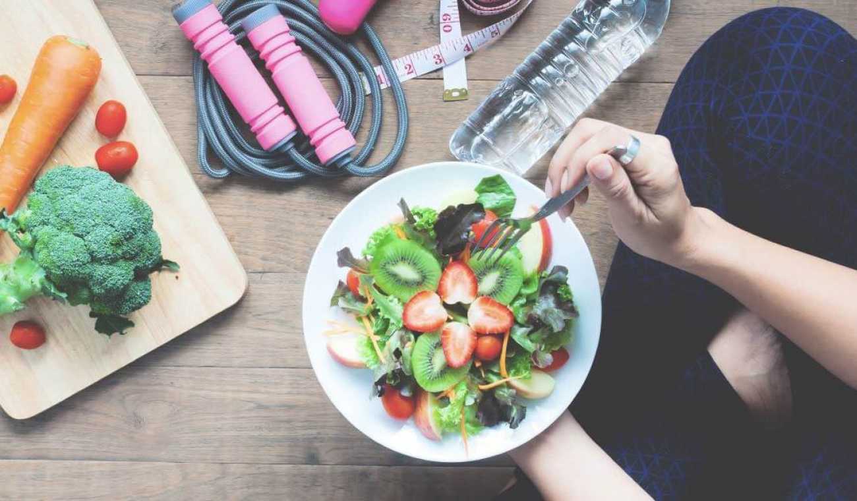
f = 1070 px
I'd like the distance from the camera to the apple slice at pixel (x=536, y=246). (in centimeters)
84.2 centimeters
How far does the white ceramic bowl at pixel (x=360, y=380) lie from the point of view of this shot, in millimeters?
867 millimeters
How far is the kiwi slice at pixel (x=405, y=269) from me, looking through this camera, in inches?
32.8 inches
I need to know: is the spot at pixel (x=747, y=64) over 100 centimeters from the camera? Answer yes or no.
no
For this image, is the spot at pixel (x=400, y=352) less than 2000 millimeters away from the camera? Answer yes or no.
yes
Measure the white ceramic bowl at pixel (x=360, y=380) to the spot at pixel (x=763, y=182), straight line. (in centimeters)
35.8 centimeters
